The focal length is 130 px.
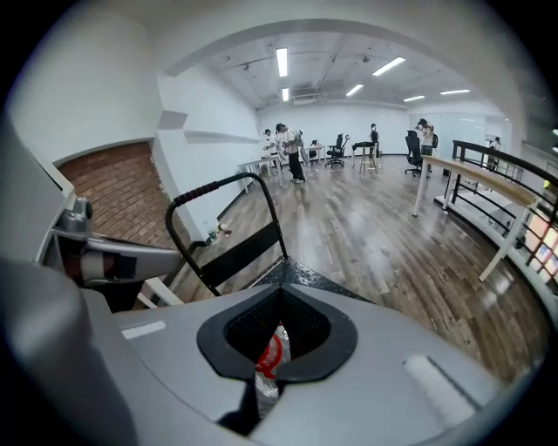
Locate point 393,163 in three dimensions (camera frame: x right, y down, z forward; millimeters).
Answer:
(4027, -2042, 3585)

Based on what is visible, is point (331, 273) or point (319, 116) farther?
point (319, 116)

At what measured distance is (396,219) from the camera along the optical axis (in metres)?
1.26

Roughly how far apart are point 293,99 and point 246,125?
269.4cm

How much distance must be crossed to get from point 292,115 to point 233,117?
10.461 ft

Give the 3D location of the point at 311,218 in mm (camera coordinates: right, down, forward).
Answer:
(402, -29, 1671)

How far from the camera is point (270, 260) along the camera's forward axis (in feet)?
3.83

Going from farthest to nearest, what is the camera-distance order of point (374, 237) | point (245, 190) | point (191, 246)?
point (245, 190) → point (191, 246) → point (374, 237)

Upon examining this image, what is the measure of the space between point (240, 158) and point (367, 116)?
5.62 m

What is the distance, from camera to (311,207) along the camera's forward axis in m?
1.92

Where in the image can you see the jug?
(268, 353)

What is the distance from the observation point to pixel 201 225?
1.48 metres

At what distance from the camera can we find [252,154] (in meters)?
4.26

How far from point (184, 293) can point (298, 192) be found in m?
2.37

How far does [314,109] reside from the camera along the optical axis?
176.69 inches

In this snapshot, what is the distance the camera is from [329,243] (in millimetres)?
1216

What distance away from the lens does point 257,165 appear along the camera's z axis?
189.21 inches

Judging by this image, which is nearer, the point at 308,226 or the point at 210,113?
the point at 308,226
